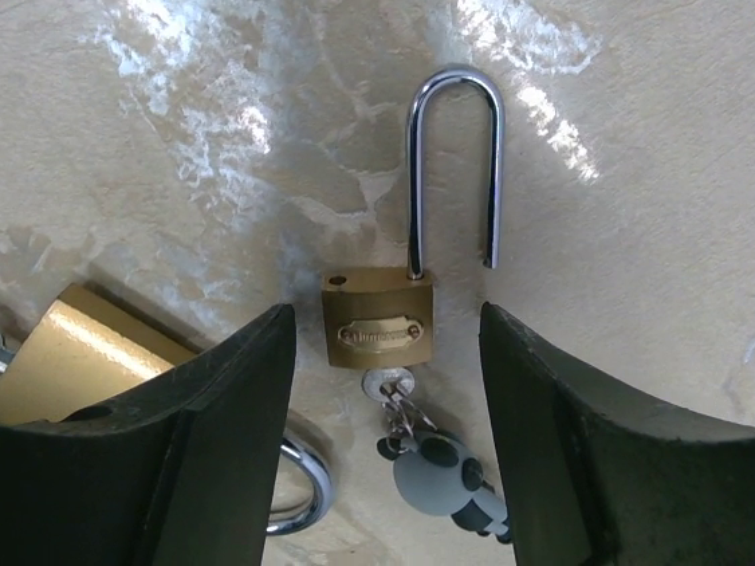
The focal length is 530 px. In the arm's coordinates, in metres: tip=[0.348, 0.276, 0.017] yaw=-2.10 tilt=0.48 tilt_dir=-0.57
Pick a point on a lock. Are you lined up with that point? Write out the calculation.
Lock: pixel (378, 310)
Where the gripper would land: (386, 315)
Gap right in the image ≈ -0.002 m
Gap up in the image ≈ 0.006 m
Image right, in the arm's axes = (cos(yaw), sin(yaw)) = (cos(-2.10), sin(-2.10)) = (-0.505, -0.863)
Image up, in the arm's axes = (-sin(yaw), cos(yaw)) = (0.863, -0.505)
Move = gap right * image right + gap up * image up = -0.002 * (-0.505, -0.863) + 0.006 * (0.863, -0.505) = (0.006, -0.001) m
New position = tip + move = (0.348, 0.276) + (0.006, -0.001) = (0.354, 0.275) m
Length of the move = sqrt(0.006^2 + (-0.001)^2) = 0.006 m
Lined up (within 0.02 m)? 0.006 < 0.02, so yes
